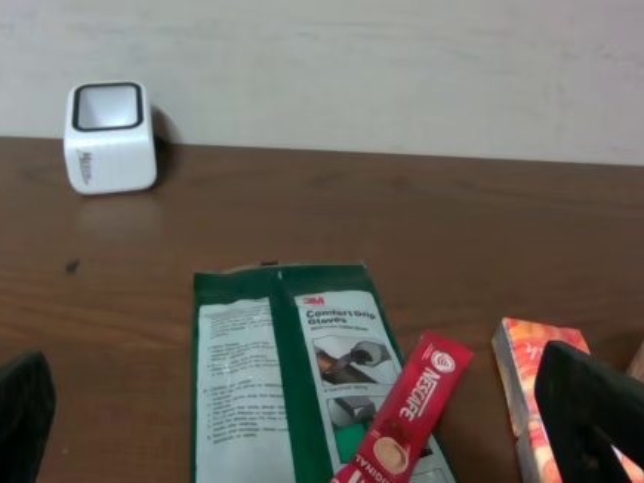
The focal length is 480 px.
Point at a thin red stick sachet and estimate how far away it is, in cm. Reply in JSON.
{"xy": [403, 424], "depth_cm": 25.6}
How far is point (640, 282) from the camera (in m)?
0.397
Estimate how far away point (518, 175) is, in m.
0.568
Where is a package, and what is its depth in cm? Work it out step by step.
Pixel: (298, 357)
Edges: (194, 374), (398, 374)
Span in the image = 398 - 194 = 204 px
True span ≈ 12.6 cm
Distance = focal length * true span / span in the image = 480 * 12.6 / 204 = 29.6 cm
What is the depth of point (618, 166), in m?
0.594
